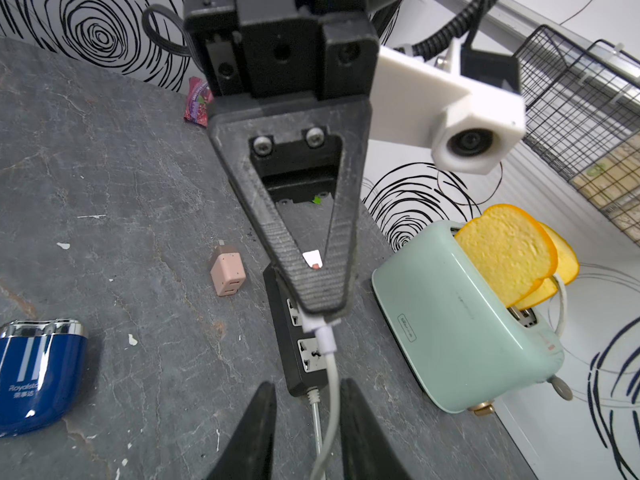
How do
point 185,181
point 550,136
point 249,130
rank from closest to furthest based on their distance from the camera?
point 249,130, point 185,181, point 550,136

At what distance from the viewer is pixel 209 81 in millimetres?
108

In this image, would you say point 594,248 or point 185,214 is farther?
point 594,248

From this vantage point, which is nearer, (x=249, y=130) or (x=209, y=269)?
(x=249, y=130)

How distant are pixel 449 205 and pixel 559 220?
17.5 cm

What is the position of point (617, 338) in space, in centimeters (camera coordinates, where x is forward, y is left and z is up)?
(40.5, -42.5, -13.2)

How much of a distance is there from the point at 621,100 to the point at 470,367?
1.265 feet

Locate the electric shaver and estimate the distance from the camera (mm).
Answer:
[26,374], 172 mm

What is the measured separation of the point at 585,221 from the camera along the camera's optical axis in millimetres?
427

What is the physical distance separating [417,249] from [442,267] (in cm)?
4.6

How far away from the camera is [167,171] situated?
1.291 feet

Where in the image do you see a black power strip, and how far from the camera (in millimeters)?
(299, 345), 309 millimeters

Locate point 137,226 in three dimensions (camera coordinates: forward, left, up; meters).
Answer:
(0.314, 0.222, 0.016)

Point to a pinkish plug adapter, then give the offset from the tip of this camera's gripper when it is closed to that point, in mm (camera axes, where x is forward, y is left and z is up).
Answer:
[227, 272], offset (205, 102, 16)

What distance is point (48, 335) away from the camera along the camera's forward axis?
0.620ft

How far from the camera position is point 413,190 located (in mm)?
633

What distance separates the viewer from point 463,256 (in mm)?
370

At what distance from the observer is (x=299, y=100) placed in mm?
106

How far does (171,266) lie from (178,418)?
150 millimetres

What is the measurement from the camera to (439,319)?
0.38 m
